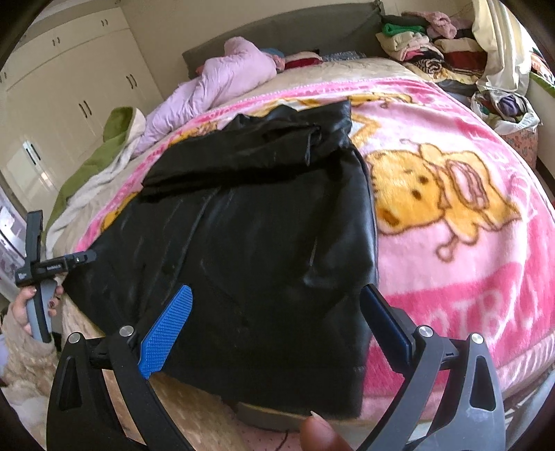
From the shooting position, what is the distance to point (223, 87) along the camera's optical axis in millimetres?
934

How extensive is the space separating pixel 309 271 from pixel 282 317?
43 mm

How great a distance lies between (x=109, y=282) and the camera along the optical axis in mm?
242

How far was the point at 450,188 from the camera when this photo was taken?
19.0 centimetres

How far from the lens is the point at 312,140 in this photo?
0.956ft

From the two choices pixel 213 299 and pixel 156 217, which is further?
pixel 156 217

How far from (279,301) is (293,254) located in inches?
1.82

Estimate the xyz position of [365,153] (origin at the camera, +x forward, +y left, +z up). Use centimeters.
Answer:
(28.1, -13.2, 10.8)

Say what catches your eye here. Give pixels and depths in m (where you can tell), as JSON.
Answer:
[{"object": "headboard", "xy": [277, 31]}, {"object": "towel", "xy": [104, 149], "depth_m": 0.758}, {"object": "bed", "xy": [364, 67], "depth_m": 0.908}, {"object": "quilt", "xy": [222, 83], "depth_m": 0.914}]

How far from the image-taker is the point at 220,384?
0.134m

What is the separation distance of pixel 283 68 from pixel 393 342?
5.997 feet

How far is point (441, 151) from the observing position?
23.3cm

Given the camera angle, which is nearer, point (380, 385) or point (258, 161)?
point (380, 385)

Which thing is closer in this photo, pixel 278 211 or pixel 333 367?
pixel 333 367

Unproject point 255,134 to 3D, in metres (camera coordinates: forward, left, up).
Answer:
(0.350, 0.036, 0.165)

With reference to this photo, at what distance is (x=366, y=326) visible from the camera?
0.401 ft

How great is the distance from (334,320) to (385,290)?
5.5 centimetres

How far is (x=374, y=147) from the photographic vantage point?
285 mm
